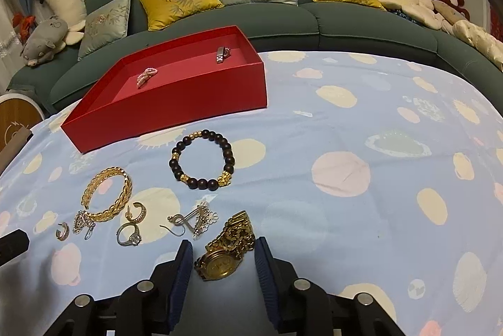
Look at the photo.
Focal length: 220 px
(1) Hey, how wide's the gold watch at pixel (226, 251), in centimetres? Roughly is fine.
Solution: Approximately 2 cm
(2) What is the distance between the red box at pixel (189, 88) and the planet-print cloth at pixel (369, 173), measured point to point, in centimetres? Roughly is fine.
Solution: Approximately 17 cm
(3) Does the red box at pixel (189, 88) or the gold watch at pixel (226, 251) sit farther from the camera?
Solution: The red box
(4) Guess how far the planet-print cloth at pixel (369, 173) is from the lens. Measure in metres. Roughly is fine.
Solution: Approximately 0.14 m
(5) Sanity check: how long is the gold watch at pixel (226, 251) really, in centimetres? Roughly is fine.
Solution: Approximately 5 cm
